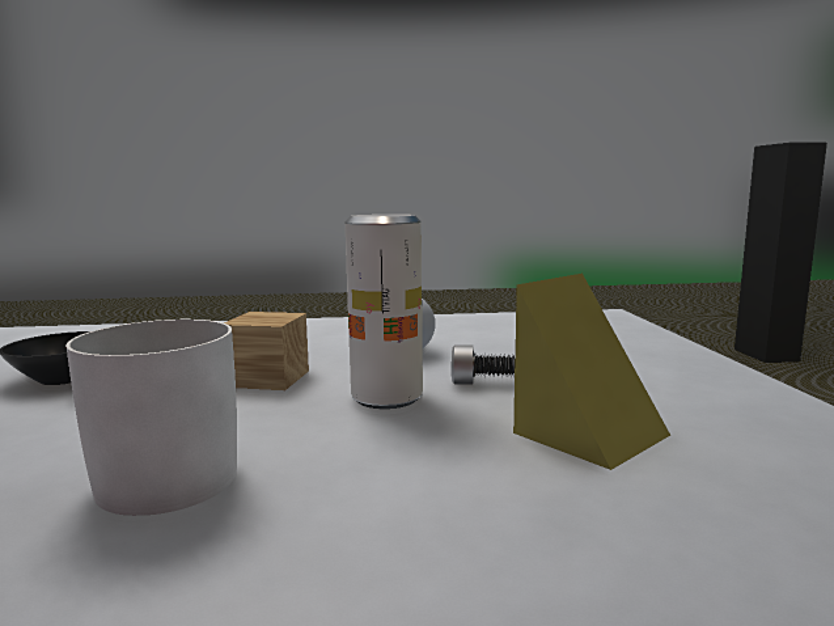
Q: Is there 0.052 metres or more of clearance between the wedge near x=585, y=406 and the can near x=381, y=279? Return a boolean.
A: true
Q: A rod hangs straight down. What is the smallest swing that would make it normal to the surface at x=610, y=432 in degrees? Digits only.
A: 54
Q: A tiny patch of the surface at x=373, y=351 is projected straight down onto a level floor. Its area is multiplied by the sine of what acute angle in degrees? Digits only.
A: 0
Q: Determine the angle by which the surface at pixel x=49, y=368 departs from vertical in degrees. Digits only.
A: 37
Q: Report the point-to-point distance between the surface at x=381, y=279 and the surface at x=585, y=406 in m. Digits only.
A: 0.153
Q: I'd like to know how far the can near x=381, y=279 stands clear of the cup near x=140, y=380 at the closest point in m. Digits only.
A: 0.102
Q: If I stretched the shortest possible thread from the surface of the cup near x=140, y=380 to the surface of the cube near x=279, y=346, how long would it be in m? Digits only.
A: 0.109
